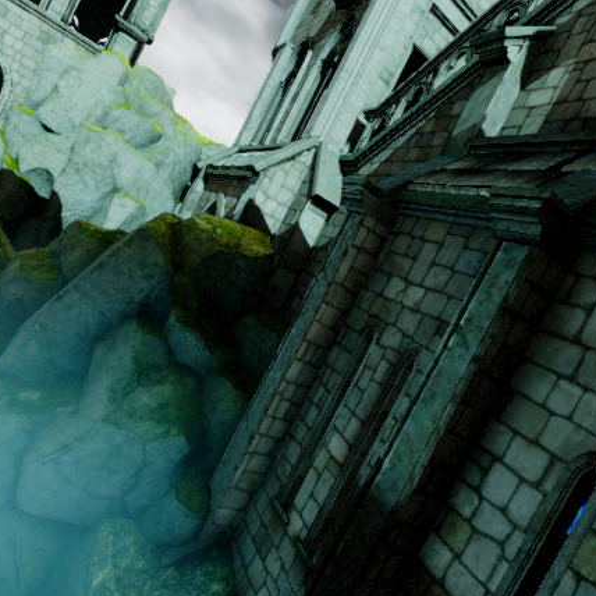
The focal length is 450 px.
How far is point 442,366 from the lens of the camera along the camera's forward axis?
4495 mm

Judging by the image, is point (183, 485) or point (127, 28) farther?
point (127, 28)

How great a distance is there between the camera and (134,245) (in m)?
8.22

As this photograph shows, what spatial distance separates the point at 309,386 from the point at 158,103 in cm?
1408

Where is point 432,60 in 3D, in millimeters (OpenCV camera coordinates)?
(2938, -5142, 9642)

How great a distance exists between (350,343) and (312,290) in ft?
3.60

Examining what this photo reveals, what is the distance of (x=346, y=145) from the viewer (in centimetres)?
1180

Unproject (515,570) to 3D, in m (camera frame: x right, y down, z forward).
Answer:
(1.89, 2.35, 3.67)

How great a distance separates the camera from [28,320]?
826cm

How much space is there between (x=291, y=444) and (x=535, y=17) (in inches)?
326

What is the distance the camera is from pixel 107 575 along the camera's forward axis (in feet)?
21.3

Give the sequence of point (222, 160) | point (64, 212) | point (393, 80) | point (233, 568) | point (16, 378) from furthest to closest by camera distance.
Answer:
1. point (222, 160)
2. point (64, 212)
3. point (393, 80)
4. point (16, 378)
5. point (233, 568)

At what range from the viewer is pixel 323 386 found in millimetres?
6947

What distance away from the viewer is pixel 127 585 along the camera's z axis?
6.47 metres

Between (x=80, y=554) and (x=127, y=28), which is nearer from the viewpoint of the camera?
(x=80, y=554)

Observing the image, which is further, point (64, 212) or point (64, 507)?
point (64, 212)

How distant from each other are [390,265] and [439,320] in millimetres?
1520

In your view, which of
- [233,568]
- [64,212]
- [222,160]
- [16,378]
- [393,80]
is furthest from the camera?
[222,160]

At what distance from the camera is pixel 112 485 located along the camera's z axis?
703cm

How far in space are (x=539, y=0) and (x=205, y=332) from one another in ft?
27.6

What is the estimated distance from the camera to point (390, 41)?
1137cm

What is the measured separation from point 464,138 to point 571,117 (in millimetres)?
1613

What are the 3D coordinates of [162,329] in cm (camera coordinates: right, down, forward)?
(-241, 57, 816)
